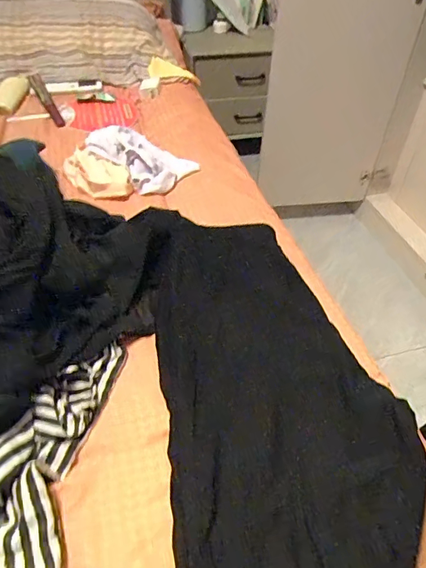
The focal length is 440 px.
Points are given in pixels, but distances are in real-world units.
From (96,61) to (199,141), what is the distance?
0.567 meters

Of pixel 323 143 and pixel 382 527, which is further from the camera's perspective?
pixel 323 143

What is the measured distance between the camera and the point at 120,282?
65.1cm

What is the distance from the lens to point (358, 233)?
155.8cm

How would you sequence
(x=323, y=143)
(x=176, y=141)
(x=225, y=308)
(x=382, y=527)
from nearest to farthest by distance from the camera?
(x=382, y=527)
(x=225, y=308)
(x=176, y=141)
(x=323, y=143)

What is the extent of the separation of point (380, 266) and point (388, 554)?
1.129m

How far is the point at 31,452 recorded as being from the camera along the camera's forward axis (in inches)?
19.23

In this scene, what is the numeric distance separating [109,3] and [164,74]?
510mm

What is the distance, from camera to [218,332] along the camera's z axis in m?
0.636

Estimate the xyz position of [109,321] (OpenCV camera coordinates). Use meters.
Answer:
(-0.148, 0.053, 0.623)

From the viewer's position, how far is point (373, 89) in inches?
51.13

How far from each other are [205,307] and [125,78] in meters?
1.002

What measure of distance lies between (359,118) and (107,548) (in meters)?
1.333

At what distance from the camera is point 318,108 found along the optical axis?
1.253m

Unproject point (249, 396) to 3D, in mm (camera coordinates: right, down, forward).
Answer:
(47, 144, 560)

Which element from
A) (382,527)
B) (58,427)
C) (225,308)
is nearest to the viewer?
(382,527)

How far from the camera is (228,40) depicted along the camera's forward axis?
1905 millimetres

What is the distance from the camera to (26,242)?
0.602 metres

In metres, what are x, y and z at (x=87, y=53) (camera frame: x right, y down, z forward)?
(-0.393, -0.718, 1.366)

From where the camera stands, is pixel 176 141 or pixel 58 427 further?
pixel 176 141

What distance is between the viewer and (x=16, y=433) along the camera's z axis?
1.595 feet

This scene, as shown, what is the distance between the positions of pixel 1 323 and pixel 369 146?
1325 mm

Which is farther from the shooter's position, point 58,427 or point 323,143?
point 323,143
